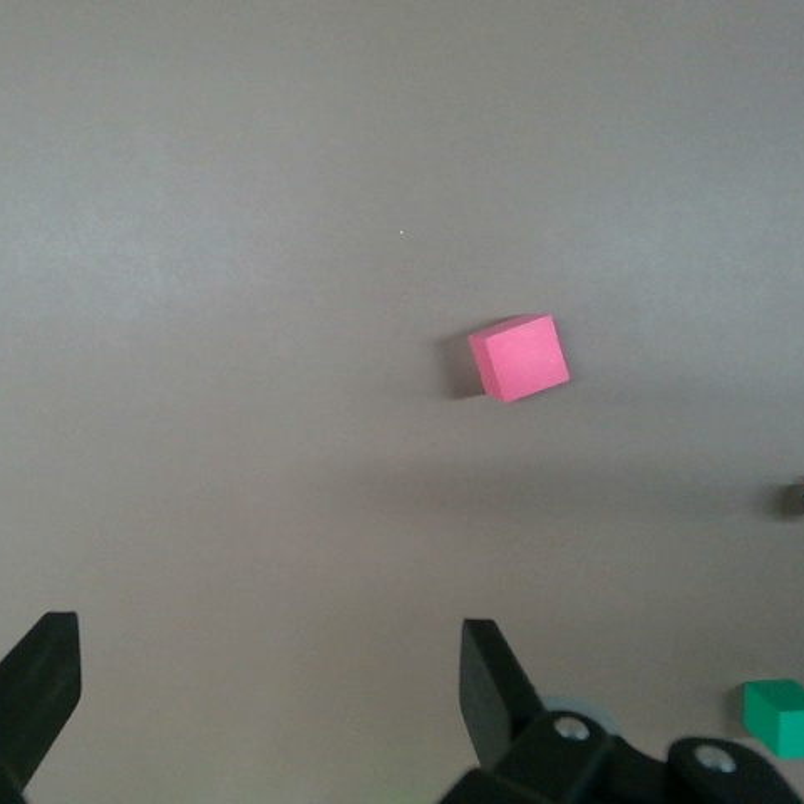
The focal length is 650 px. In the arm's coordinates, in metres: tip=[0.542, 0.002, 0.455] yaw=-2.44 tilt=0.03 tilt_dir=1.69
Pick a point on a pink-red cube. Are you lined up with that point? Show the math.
Pink-red cube: at (520, 360)
Where the gripper would land: (309, 420)
Offset right in the image ≈ 0.182 m
Offset up in the image ≈ 0.057 m
Image right, in the arm's axes = (cos(yaw), sin(yaw)) = (cos(-2.44), sin(-2.44)) = (-0.764, -0.645)
Image up, in the arm's axes = (-sin(yaw), cos(yaw)) = (0.645, -0.764)
Move = offset right * image right + offset up * image up = 0.182 * (-0.764, -0.645) + 0.057 * (0.645, -0.764) = (-0.102, -0.161) m
Goal = tip + move = (0.542, 0.002) + (-0.102, -0.161) = (0.440, -0.159) m
Distance to move = sqrt((-0.102)^2 + (-0.161)^2) = 0.191 m
Lined up (within 0.02 m)? 0.191 >= 0.02, so no
